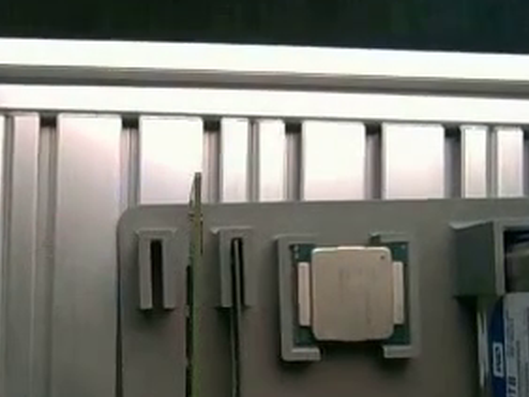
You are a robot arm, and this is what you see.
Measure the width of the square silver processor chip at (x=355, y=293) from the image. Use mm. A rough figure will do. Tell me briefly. To fit around the square silver processor chip at (x=355, y=293), the fingers should spread 42 millimeters.
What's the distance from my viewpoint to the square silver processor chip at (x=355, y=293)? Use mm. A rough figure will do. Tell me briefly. In camera coordinates, the square silver processor chip at (x=355, y=293) has a depth of 339 millimeters.
